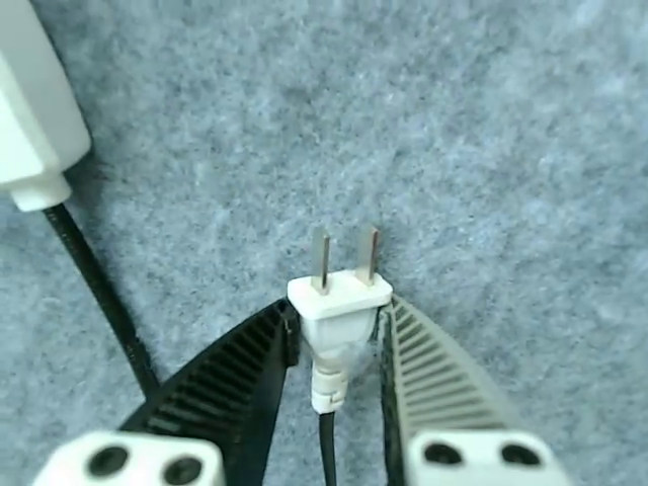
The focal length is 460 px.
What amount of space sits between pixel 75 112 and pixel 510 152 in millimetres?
95

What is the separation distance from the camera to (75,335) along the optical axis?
12.8cm

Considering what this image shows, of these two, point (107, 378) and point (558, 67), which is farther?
point (107, 378)

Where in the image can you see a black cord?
(103, 291)

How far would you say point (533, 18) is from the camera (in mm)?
90

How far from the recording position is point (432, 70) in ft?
0.311

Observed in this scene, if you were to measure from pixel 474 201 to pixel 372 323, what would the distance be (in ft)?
0.132

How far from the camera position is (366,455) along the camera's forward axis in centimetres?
14.6

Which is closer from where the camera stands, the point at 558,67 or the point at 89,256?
the point at 558,67

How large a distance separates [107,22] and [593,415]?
161 mm

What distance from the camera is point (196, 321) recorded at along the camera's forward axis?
12.5cm

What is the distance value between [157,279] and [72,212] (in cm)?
2.6

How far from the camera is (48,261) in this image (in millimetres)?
118

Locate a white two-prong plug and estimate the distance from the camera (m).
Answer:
(339, 294), 0.113 m

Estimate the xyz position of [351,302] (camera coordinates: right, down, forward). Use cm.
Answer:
(0.7, 1.4, 11.1)

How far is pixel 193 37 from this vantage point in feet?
0.306

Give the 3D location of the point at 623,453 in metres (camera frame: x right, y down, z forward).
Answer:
(0.093, 0.065, 0.142)

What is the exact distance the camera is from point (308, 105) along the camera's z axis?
0.099 m

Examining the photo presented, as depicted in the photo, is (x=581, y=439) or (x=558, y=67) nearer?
(x=558, y=67)
